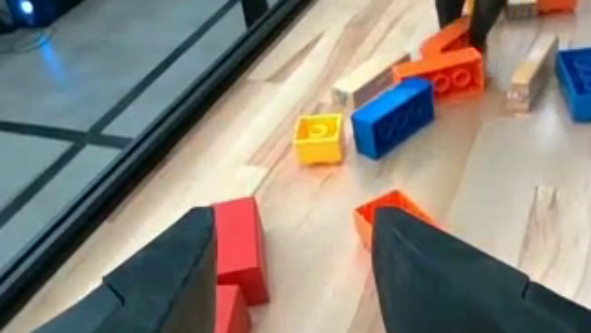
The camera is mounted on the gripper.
**whats the distance to the red block at pixel (238, 216) from the gripper fingers**
~25.3 cm.

